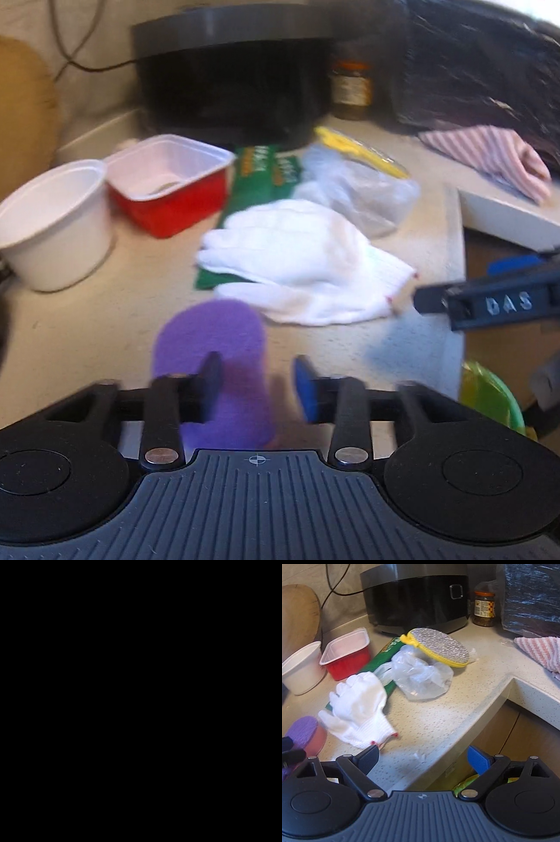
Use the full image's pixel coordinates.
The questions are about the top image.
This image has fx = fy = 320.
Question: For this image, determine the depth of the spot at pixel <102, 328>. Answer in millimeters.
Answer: 230 mm

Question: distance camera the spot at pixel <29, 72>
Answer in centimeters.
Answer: 25.0 cm

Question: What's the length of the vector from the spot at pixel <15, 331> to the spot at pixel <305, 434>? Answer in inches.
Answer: 10.6 in

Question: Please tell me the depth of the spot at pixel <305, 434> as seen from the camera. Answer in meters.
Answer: 0.172 m

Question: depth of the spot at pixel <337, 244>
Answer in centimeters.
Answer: 23.4 cm

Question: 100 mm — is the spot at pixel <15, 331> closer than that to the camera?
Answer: No

